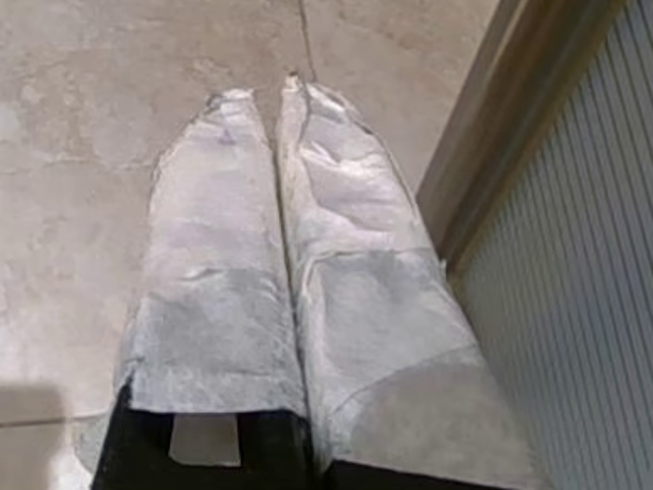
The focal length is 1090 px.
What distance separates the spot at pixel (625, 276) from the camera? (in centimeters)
roughly 44.4 cm
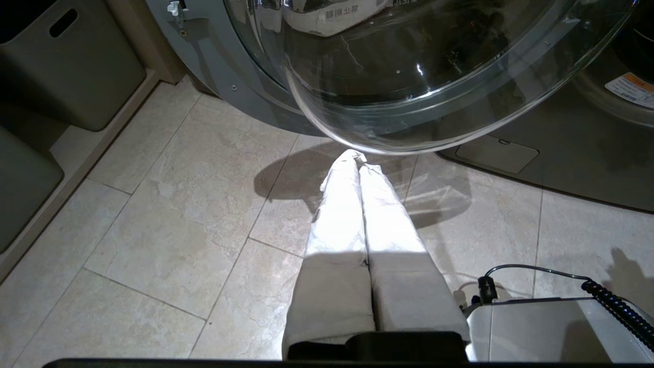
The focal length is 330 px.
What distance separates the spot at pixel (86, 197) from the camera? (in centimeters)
roughly 86.2 cm
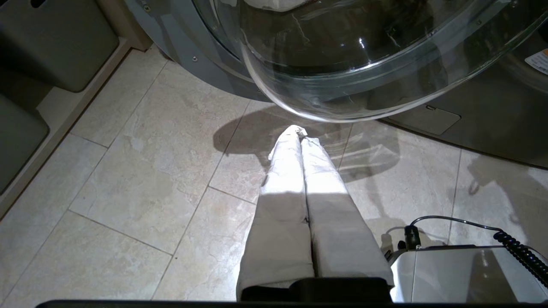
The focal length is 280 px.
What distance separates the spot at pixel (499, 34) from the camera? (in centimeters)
roughly 30.3 cm
